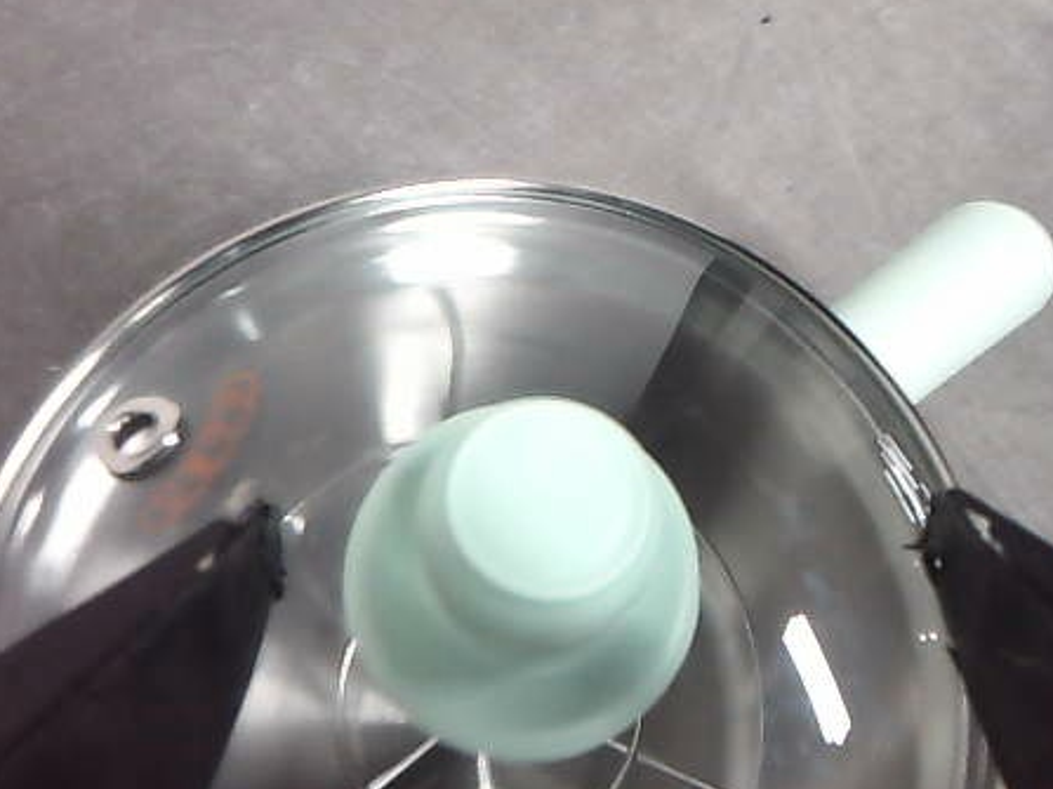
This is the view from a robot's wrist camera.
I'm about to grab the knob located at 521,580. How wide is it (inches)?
The width of the knob located at 521,580 is 1.9 in.
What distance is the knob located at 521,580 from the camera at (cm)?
The camera sees the knob located at 521,580 at a depth of 12.9 cm.
